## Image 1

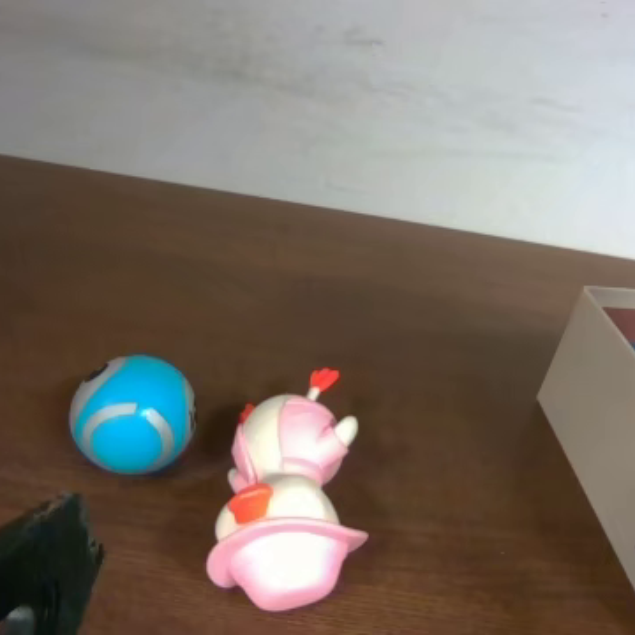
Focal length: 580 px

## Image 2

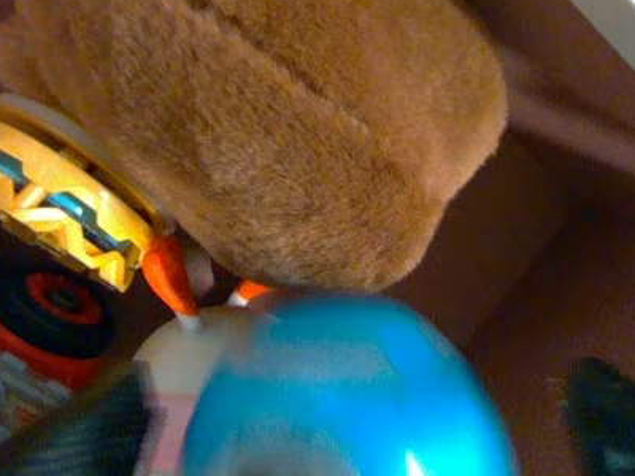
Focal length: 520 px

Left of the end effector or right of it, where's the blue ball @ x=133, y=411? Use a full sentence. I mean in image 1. Horizontally, the blue ball @ x=133, y=411 is offset from the gripper to the left.
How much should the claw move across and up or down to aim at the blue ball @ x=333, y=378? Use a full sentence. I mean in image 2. The end effector points straight at the blue ball @ x=333, y=378 after shifting 0.4 centimeters to the left and 1.2 centimeters up.
